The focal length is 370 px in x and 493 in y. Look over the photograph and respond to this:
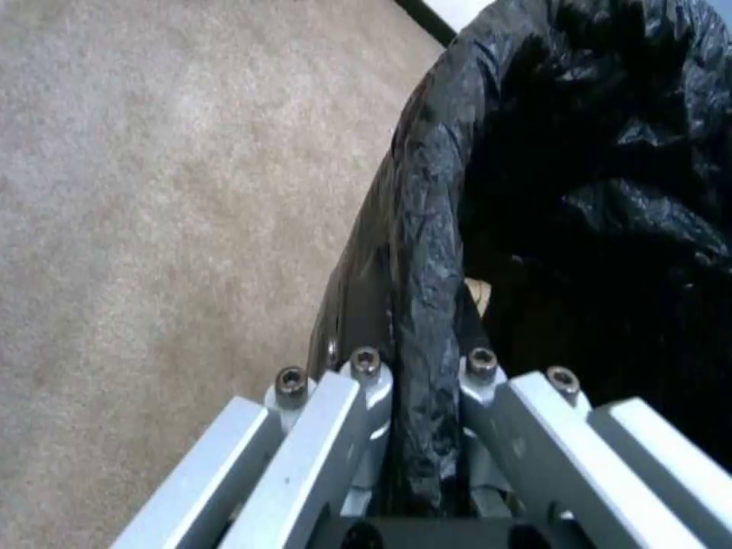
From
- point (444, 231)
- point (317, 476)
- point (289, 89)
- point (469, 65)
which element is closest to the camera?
point (317, 476)

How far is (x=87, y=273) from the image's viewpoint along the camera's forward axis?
0.386 m

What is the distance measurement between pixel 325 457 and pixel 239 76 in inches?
25.82

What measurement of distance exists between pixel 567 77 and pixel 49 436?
0.427m

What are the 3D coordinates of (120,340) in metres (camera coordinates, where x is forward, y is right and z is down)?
(0.378, -0.251, 0.051)

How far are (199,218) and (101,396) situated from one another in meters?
0.196

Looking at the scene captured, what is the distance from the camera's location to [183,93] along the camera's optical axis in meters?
0.546

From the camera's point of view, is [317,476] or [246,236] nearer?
[317,476]

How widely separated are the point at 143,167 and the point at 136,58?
5.83 inches

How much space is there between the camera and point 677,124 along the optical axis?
0.546 ft

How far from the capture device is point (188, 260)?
0.452 m

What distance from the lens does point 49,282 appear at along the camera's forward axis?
0.364 metres

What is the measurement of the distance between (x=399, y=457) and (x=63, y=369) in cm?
39.1

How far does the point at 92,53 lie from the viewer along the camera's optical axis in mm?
490

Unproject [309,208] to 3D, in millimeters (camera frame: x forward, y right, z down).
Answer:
(597, -90, -78)

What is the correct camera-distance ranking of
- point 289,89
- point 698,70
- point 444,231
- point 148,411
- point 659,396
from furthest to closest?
1. point 289,89
2. point 148,411
3. point 659,396
4. point 698,70
5. point 444,231

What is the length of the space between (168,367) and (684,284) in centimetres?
43.2

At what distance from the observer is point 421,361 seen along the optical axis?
86 mm

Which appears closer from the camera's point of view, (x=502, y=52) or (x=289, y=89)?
(x=502, y=52)

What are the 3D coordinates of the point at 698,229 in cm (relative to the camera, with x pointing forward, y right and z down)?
(18.7, 16.7, -1.7)

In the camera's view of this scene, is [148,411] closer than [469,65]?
No

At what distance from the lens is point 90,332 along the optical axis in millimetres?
366

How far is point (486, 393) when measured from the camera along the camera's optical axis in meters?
0.084
